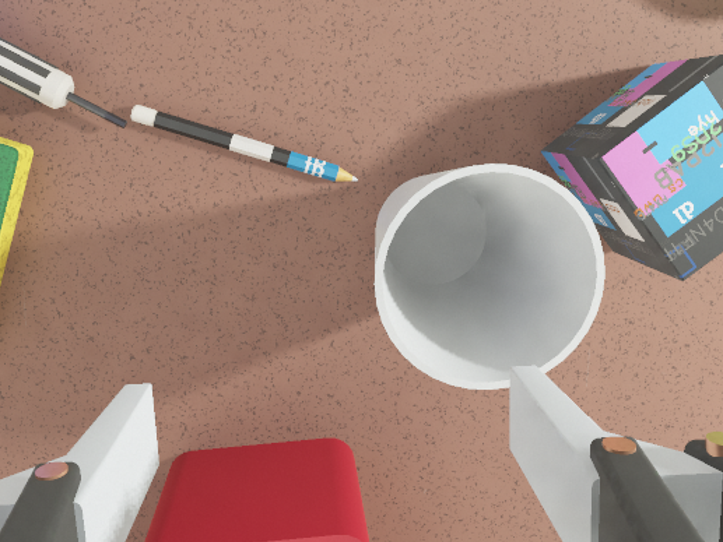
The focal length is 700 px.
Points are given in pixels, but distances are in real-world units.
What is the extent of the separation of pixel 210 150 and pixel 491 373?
176 millimetres

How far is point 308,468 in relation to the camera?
1.166ft

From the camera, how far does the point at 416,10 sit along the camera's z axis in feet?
1.119

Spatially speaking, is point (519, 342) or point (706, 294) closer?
point (519, 342)

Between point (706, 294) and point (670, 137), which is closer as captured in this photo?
point (670, 137)

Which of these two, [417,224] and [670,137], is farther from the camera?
[417,224]

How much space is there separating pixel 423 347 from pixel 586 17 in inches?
7.58

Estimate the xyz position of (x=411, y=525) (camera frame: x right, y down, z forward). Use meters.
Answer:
(0.028, 0.143, 0.403)

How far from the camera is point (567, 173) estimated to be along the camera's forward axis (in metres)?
0.350

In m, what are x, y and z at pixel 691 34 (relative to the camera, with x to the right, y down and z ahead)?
(0.166, -0.120, 0.357)

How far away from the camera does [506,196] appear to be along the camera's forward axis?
313mm

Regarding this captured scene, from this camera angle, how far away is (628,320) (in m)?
0.388

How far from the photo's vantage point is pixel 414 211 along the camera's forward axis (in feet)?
1.180

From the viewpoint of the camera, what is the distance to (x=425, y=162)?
1.176 ft

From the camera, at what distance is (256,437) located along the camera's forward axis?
0.383 meters

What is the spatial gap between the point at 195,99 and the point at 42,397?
179mm

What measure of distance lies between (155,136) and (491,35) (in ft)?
0.578
